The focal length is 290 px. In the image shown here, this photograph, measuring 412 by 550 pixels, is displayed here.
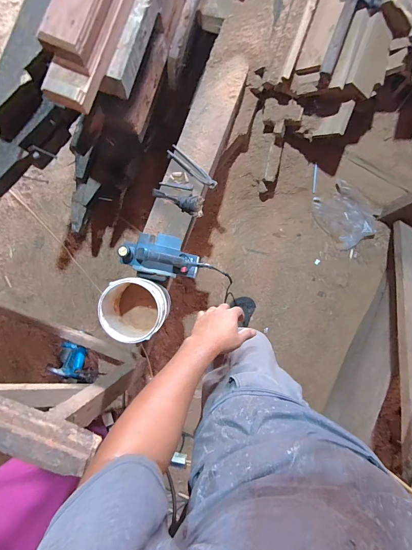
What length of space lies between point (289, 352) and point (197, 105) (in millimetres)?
1039

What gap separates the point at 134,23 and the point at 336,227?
1.011 metres

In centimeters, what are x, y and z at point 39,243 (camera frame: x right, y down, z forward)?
(-78.9, -14.8, 136.9)

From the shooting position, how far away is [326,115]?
1.006m

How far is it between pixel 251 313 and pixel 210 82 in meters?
0.903

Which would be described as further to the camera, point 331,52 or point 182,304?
point 182,304

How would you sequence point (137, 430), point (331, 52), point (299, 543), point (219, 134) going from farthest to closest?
point (219, 134), point (331, 52), point (137, 430), point (299, 543)

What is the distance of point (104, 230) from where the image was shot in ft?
4.420

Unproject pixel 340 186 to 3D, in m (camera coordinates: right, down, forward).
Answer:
(0.573, -0.371, 1.223)

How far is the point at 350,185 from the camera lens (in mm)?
1210

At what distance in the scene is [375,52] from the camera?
886mm

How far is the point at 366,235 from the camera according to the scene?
4.004ft

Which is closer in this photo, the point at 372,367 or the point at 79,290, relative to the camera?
the point at 372,367

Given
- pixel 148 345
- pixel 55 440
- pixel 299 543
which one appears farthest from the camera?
pixel 148 345

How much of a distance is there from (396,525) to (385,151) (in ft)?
4.070

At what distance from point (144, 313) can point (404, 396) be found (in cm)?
77.5

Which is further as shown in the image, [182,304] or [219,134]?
[182,304]

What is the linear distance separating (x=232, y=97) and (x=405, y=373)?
101.3 cm

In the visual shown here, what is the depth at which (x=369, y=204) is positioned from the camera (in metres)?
1.196

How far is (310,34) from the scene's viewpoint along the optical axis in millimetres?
904

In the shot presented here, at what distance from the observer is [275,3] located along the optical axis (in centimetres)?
97.0

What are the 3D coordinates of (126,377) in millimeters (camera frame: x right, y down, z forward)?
(-284, 369, 1013)

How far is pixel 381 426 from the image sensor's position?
1.059m
